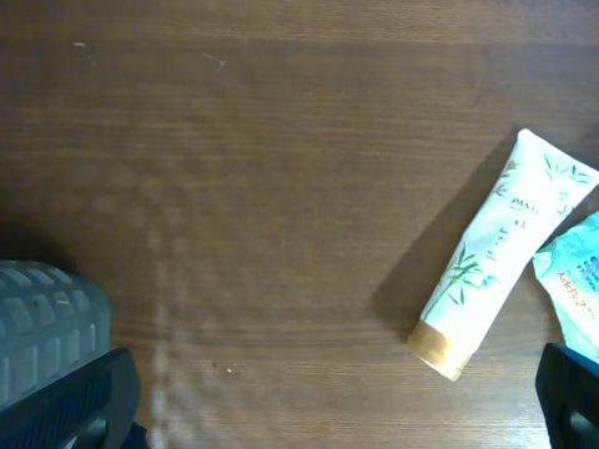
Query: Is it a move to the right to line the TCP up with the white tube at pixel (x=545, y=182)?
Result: Yes
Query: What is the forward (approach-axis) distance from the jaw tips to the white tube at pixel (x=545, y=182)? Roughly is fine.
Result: 0.24 meters
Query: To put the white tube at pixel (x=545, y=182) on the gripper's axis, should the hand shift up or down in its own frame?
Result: Down
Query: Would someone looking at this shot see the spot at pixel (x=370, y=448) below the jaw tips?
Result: Yes
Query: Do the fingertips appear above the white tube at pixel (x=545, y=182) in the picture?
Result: No
